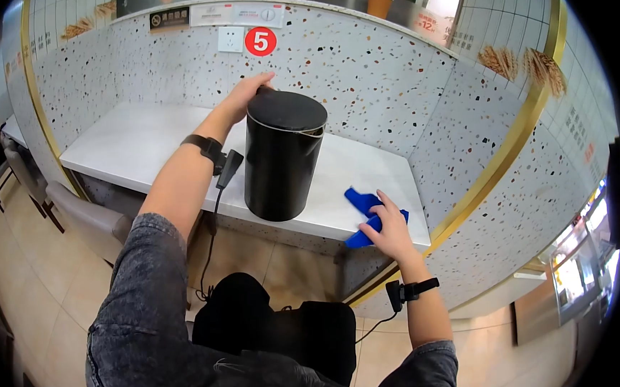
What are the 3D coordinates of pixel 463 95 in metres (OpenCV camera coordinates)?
(0.426, -0.265, 0.451)

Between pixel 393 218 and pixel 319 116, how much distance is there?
0.902 feet

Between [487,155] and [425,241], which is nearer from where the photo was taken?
[487,155]

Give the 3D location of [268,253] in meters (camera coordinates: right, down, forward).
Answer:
(-0.250, 0.364, 1.286)

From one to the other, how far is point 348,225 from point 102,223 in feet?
1.944

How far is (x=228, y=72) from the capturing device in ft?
2.039

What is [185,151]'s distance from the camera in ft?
0.952

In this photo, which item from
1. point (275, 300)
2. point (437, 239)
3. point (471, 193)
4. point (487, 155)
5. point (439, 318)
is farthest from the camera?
point (275, 300)

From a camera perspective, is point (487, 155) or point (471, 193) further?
point (471, 193)

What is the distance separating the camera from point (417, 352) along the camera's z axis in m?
0.289

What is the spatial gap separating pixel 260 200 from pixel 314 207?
130mm

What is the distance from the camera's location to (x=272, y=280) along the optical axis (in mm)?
1141

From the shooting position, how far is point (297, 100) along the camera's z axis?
0.348m

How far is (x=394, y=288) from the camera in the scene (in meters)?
0.424

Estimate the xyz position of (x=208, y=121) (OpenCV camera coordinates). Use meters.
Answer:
(-0.166, -0.120, 0.324)

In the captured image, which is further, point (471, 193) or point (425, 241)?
point (425, 241)

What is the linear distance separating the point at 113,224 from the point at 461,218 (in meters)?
0.817

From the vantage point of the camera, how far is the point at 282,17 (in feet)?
1.550

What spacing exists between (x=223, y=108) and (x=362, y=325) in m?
1.217

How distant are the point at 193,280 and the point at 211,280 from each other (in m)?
0.104

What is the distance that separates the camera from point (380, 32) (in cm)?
47.8

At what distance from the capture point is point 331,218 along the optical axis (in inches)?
19.22

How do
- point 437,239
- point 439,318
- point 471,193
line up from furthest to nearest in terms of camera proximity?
1. point 437,239
2. point 471,193
3. point 439,318
